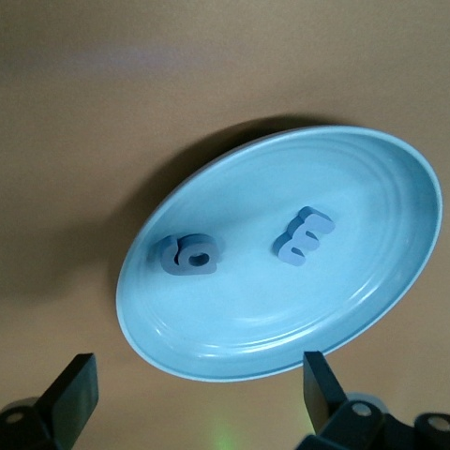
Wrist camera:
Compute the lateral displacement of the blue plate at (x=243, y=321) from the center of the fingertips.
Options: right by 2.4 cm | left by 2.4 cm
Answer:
right by 2.4 cm
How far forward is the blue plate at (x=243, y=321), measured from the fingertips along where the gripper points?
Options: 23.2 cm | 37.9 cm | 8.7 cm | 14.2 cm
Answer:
8.7 cm
